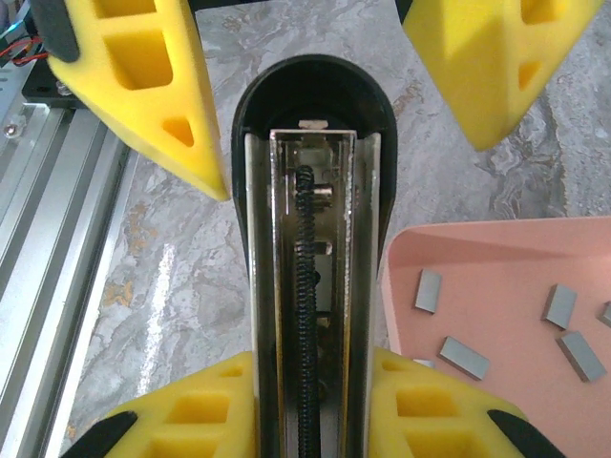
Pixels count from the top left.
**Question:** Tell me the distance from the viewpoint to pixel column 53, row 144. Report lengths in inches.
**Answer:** 10.9 inches

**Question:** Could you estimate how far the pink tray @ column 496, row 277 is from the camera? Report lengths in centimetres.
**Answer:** 23.6 centimetres

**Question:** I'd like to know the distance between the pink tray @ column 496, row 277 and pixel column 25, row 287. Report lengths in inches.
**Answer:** 11.5 inches

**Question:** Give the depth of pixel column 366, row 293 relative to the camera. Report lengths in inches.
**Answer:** 2.4 inches

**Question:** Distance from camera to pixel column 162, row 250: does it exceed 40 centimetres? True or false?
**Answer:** False

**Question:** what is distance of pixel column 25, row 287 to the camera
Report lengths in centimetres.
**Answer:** 22.6 centimetres

